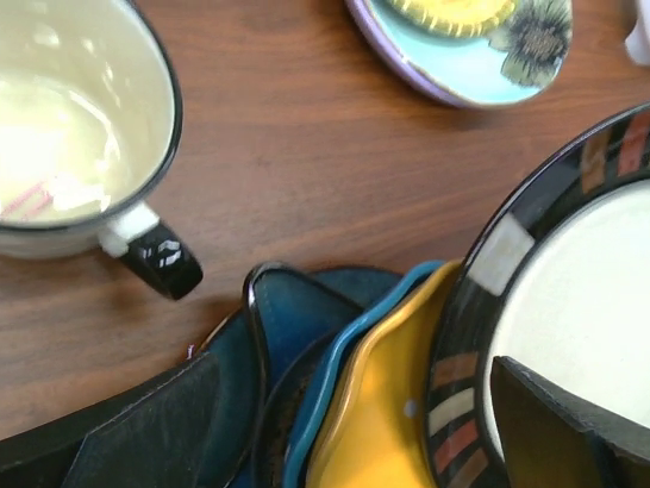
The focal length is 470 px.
Question: Which direction must the black handle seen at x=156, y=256 be moved, horizontally, to be centred in the photograph?
[1] left
[2] right
Answer: 2

Question: With respect to the black handle, is the blue plate seen at x=313, y=410 on the right or the left as seen in the photo?
[1] left
[2] right
Answer: 2

Question: In the image, to move the black handle to the blue plate seen at x=313, y=410, is the direction down or up?
[1] down
[2] up
Answer: 1

